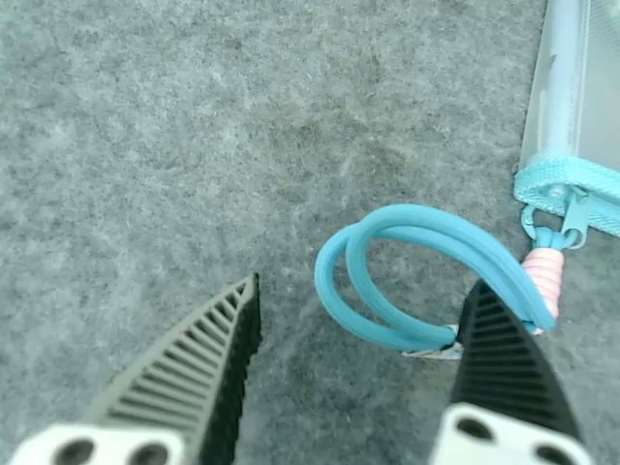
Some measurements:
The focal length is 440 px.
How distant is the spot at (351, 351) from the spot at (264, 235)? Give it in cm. 4.7 centimeters.
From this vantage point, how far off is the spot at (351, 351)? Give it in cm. 14.2 centimeters.
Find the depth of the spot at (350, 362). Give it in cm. 14.1 centimeters.
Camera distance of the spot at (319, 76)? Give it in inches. 6.7 inches.
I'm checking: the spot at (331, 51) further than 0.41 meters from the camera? Nope.
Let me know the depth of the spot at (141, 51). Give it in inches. 6.2 inches.
